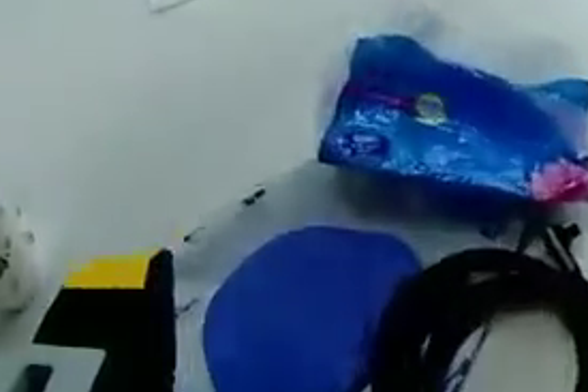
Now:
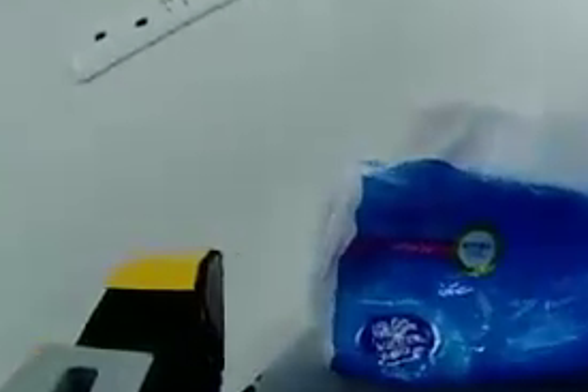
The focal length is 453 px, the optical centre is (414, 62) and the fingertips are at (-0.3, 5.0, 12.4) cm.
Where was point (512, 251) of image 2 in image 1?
[455, 112]
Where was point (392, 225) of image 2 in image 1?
[373, 77]
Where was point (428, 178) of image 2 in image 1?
[400, 48]
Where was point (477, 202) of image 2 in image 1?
[434, 74]
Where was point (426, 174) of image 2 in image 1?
[399, 45]
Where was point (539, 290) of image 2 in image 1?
[473, 141]
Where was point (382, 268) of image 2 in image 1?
[364, 105]
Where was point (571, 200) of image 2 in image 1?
[503, 86]
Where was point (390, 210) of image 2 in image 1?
[372, 65]
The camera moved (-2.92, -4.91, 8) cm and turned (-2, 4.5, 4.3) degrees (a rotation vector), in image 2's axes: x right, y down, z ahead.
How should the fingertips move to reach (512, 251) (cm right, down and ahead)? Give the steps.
Same point in image 1: (455, 112)
Lens distortion: too large to triangulate
Depth ≈ 14.0 cm
Right of the camera ≈ 3.3 cm
Down from the camera ≈ 6.3 cm
Offset = (right, down, depth) − fingertips = (3.3, 6.3, 14.0) − (-0.3, 5.0, 12.4) = (3.6, 1.3, 1.6) cm
Would the fingertips close on that exact spot? no
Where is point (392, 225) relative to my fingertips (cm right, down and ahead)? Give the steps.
Same point in image 1: (373, 77)
Lens distortion: small
With the camera's turn undone = (373, 77) rotated by (2, -4.5, -4.3) degrees = (338, 66)
Shift in y = 66 − 225 = -159 px
Pixels from centre = 66 − 62 = 4 px
Depth = (focal length × move down − pixels from centre × move ahead) ÷ shift = (453 × (-4.91) − 4 × 8) ÷ (-159) = (-2224.23 − 32) ÷ (-159) = -2256.23 ÷ (-159) = 14.2 cm
Right of the camera ≈ -0.7 cm
Down from the camera ≈ 5.4 cm
Offset = (right, down, depth) − fingertips = (-0.7, 5.4, 14.2) − (-0.3, 5.0, 12.4) = (-0.4, 0.4, 1.8) cm
Would the fingertips close on that exact spot? no
